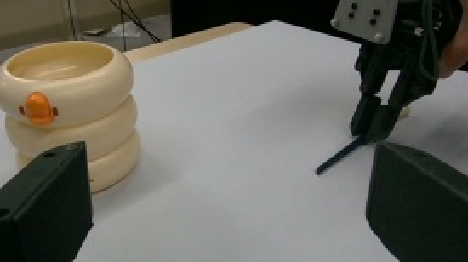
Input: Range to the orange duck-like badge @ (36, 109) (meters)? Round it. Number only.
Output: 0.24
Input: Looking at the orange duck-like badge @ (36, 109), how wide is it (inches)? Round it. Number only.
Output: 1
